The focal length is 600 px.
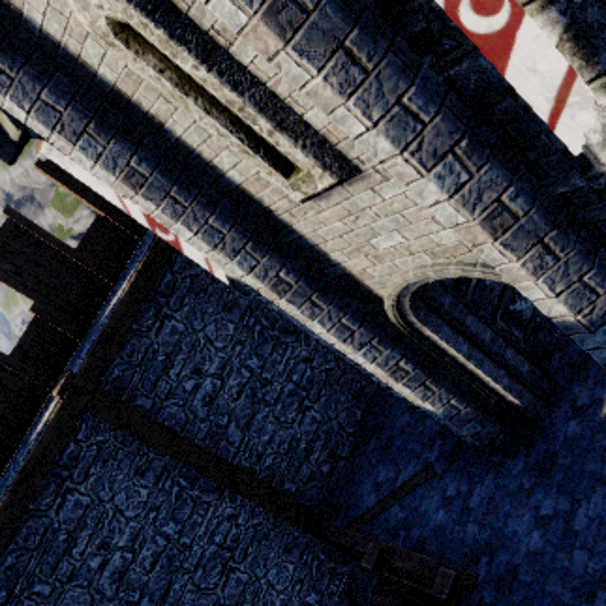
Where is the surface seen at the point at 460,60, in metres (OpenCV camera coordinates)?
(0.95, -1.48, 4.08)

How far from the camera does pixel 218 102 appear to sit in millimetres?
5175

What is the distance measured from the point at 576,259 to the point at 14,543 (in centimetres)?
758

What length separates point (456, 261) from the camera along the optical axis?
5828 millimetres

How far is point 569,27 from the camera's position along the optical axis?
3631mm

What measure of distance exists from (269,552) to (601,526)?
515 cm

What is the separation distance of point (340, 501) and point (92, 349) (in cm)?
496

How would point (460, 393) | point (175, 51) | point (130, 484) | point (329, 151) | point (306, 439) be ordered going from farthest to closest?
1. point (306, 439)
2. point (130, 484)
3. point (460, 393)
4. point (329, 151)
5. point (175, 51)

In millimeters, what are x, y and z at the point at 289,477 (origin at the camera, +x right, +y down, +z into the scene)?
(-266, 3045, 10120)

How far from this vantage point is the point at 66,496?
8098 mm

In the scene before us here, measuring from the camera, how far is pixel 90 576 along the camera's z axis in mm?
8111

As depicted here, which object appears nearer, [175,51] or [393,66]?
[393,66]

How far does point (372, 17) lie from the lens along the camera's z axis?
149 inches

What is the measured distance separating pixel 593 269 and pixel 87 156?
4.56 meters

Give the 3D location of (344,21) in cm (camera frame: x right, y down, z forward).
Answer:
(21, -158, 367)

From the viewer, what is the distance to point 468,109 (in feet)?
13.5

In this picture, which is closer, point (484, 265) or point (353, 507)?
point (484, 265)

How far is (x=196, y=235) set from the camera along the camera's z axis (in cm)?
642

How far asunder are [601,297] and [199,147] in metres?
3.75

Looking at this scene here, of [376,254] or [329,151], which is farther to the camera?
[376,254]

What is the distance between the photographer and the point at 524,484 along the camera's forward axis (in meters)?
7.78

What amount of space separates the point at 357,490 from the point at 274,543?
5.45 ft

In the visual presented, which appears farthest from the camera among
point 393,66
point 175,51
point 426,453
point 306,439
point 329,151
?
point 306,439
